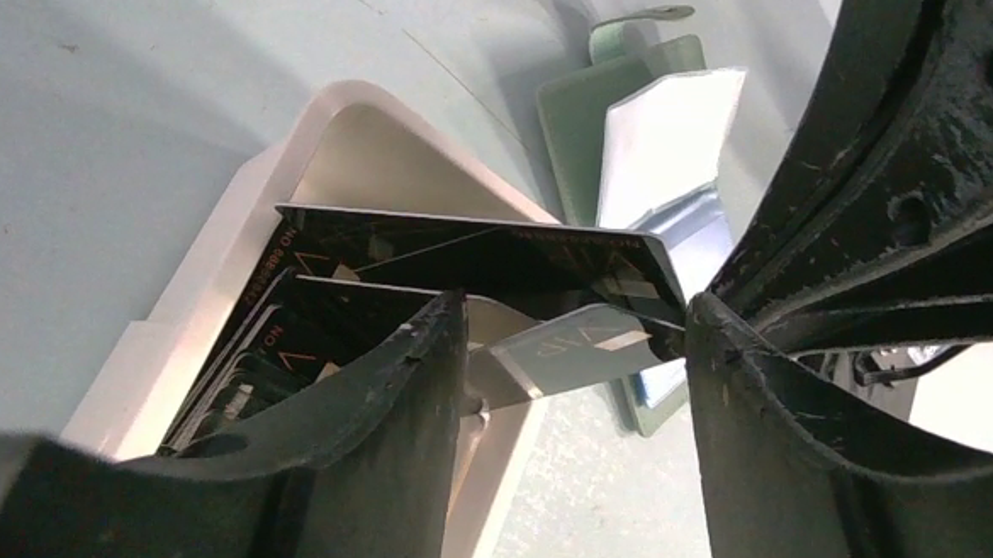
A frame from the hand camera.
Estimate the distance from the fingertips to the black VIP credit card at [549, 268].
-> 0.4 in
